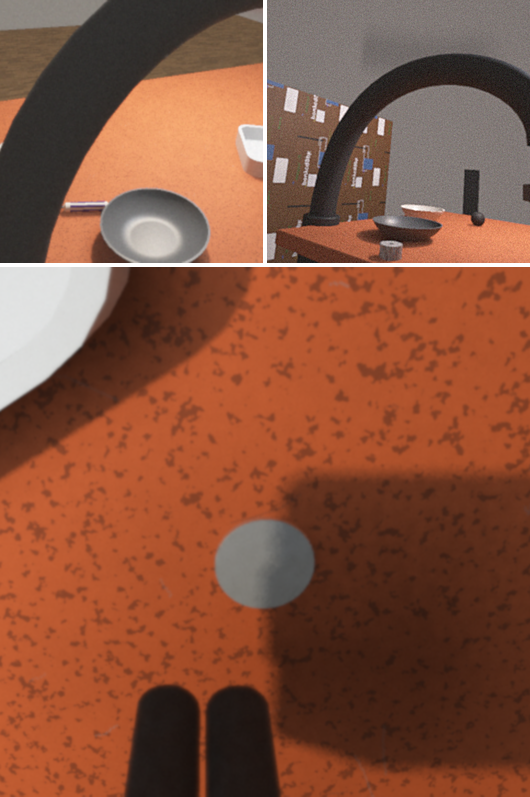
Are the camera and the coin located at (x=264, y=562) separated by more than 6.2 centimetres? Yes
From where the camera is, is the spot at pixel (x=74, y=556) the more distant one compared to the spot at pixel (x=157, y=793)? Yes
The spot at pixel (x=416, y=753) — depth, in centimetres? 17.5
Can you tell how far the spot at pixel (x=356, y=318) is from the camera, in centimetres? 12.9
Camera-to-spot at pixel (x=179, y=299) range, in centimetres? 12.4
